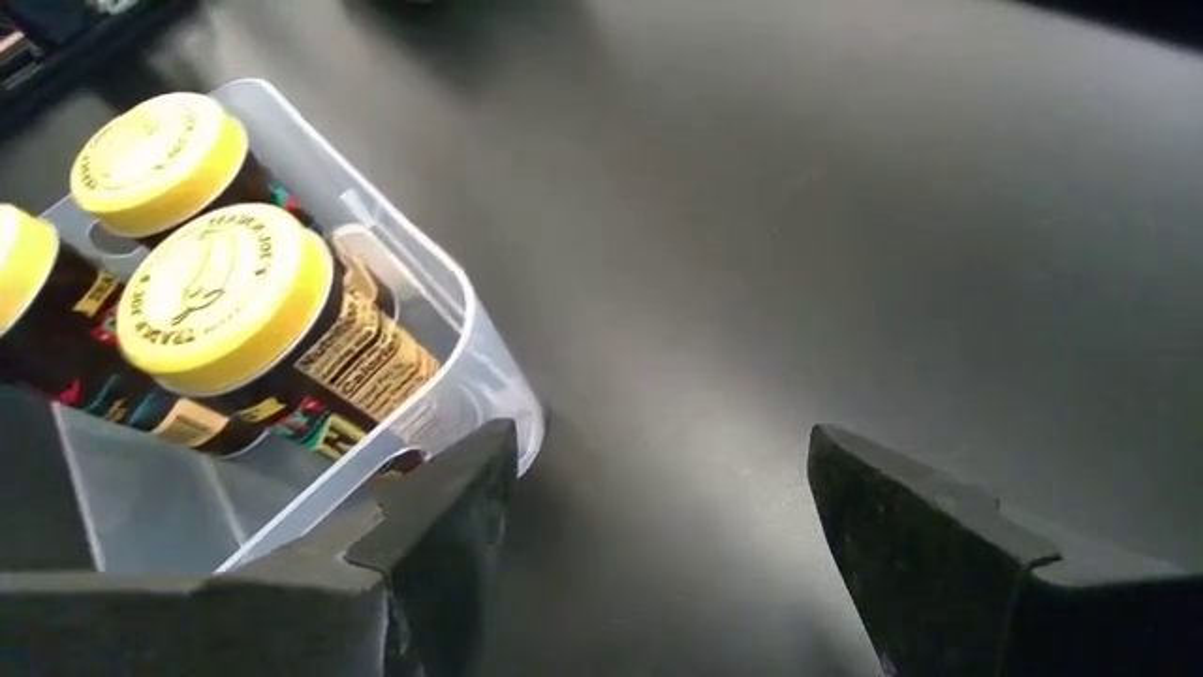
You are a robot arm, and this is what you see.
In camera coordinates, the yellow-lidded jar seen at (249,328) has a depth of 5.4in.
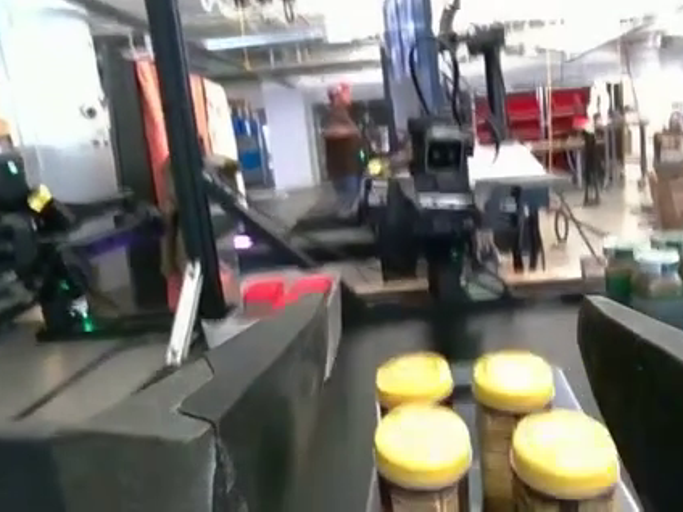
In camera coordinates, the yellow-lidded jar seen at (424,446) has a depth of 10.4in.
